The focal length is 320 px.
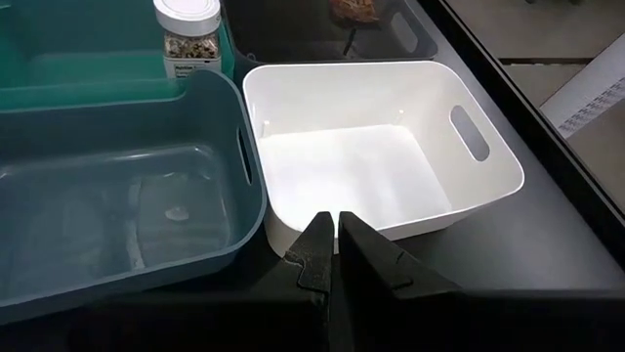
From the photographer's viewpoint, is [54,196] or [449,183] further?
[449,183]

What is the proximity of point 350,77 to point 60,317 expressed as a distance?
0.270 metres

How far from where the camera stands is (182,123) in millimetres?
262

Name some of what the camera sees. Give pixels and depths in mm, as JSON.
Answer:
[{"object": "white tray", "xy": [371, 155], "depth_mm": 319}]

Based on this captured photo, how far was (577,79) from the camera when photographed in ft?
3.941

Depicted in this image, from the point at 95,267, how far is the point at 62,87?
126 millimetres

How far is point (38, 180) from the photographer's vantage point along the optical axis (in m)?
0.240

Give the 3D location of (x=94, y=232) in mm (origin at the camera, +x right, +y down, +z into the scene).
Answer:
(-158, 42, 229)

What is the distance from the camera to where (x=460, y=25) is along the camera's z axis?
1.544 ft

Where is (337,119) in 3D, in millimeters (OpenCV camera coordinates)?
(26, -54, 314)

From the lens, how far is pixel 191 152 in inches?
10.98

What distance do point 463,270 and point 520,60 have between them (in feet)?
7.793

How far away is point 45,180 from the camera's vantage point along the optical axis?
0.790 feet

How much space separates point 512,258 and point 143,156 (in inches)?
13.51

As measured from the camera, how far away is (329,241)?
0.267 feet

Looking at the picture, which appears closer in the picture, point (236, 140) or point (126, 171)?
point (236, 140)

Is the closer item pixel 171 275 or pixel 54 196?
pixel 171 275

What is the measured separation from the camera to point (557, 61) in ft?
7.252
